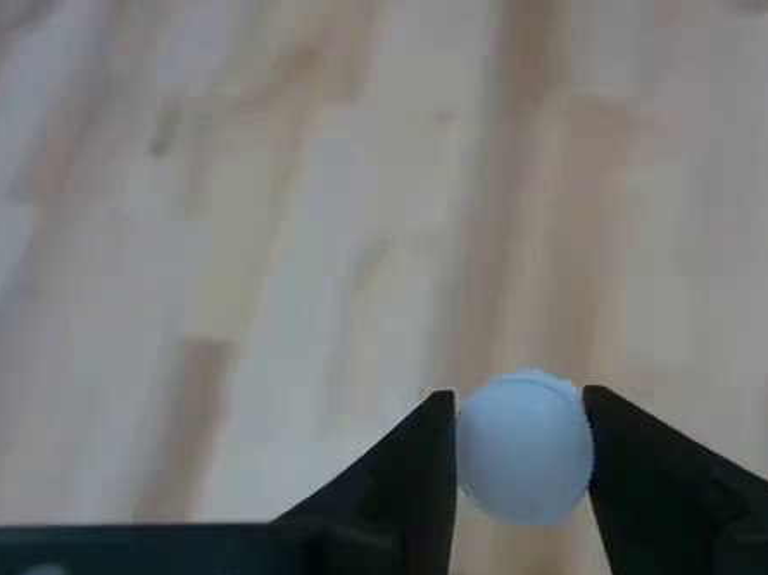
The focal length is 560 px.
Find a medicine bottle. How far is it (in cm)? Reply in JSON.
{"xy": [525, 444], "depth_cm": 9.9}
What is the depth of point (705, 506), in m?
0.06
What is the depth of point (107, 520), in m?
0.25
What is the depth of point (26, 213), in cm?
30.2
